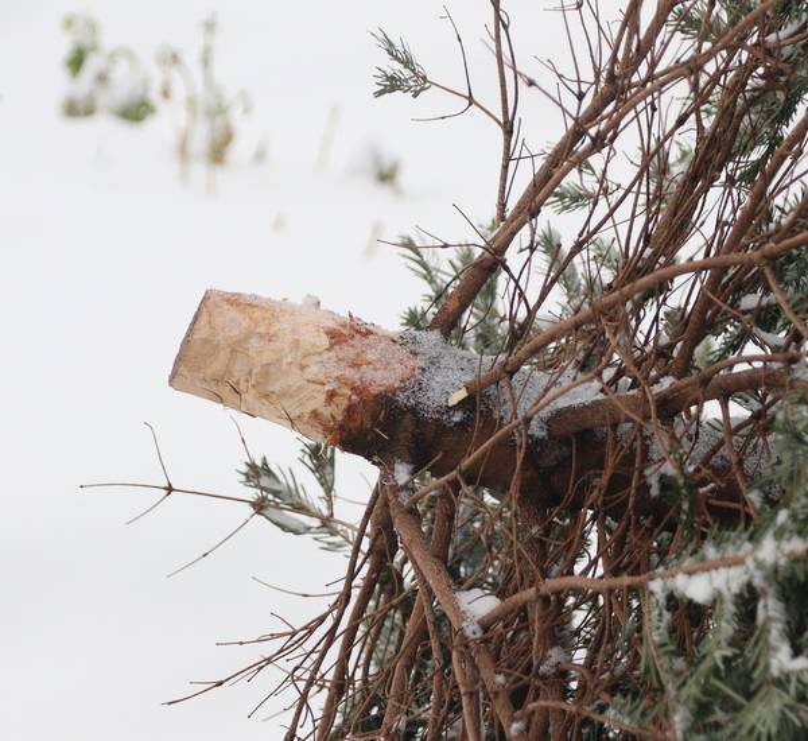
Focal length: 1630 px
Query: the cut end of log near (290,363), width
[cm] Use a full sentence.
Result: The real width of the cut end of log near (290,363) is roughly 7.8 centimetres.
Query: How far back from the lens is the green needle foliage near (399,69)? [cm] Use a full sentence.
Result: The depth of the green needle foliage near (399,69) is 124.8 centimetres.
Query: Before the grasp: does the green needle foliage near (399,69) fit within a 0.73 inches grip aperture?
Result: No.
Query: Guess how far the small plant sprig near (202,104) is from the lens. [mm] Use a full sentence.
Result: Along the camera's viewing axis, the small plant sprig near (202,104) is 2522 millimetres out.
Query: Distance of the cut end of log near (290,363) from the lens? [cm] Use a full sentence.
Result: The distance between the lens and the cut end of log near (290,363) is 108.1 centimetres.
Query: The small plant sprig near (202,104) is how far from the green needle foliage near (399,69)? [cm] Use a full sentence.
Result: The distance of the green needle foliage near (399,69) from the small plant sprig near (202,104) is about 132.3 centimetres.
